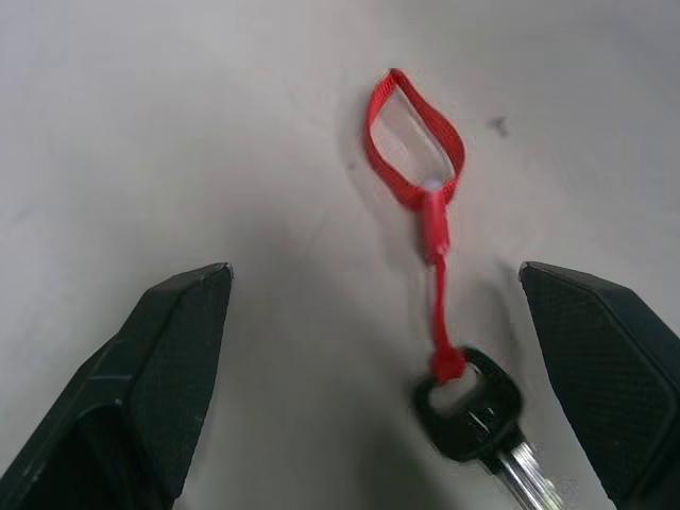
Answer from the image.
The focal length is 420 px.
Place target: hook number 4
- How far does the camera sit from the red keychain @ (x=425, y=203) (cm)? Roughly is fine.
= 11
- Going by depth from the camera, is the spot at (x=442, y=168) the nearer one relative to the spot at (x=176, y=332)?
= no
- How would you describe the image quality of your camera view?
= Dim, grainy and slightly blurry.
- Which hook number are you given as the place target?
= The place target is hook number 4.
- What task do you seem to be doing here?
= I seem to be about to pick up a key with a red strap from a pale surface.
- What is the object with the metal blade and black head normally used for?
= It is normally used for opening or closing a lock.
